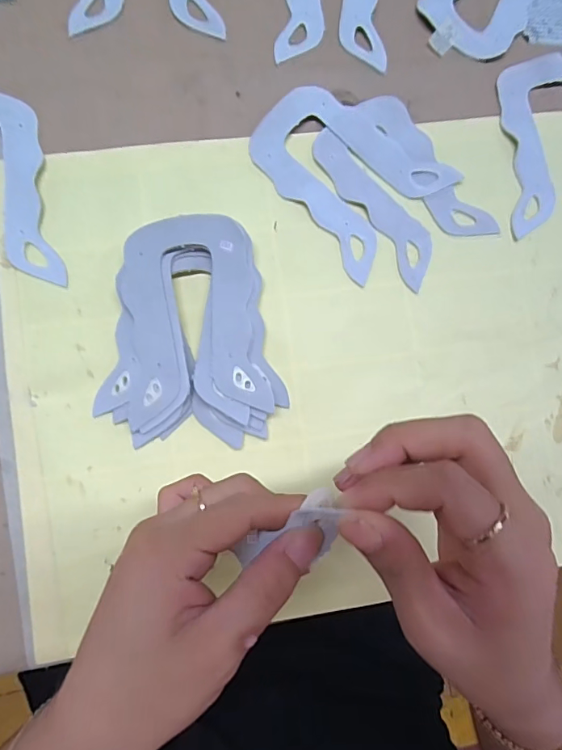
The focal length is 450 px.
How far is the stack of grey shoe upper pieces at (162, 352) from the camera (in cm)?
28.5
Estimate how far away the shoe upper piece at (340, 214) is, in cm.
30.8
